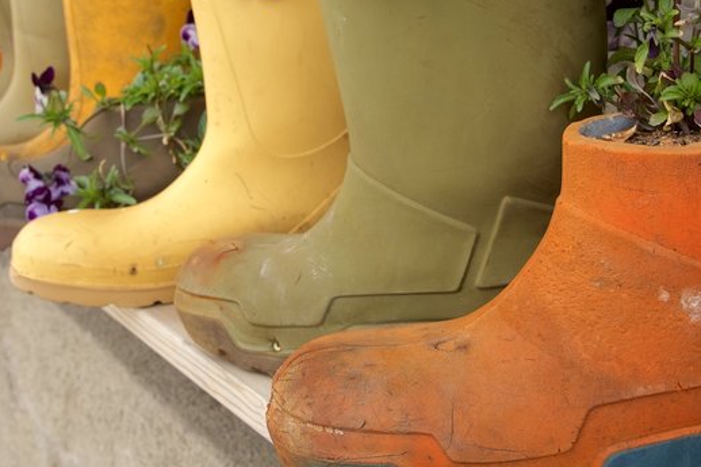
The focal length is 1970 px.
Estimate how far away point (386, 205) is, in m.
1.169
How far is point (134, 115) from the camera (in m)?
1.565
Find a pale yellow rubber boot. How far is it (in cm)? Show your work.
Position in the image: (232, 164)
Edge pixels: (79, 302), (322, 29)
Apparent size = √((322 − 79)² + (302 − 29)²) = 365 px
Physical size ≈ 25.3 cm
Distance from the camera = focal length × physical size / apparent size = 1970 × 25.3 / 365 = 136.6 cm
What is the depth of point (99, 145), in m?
1.569
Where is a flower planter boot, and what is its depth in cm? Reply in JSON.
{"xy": [421, 142], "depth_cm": 114.4}
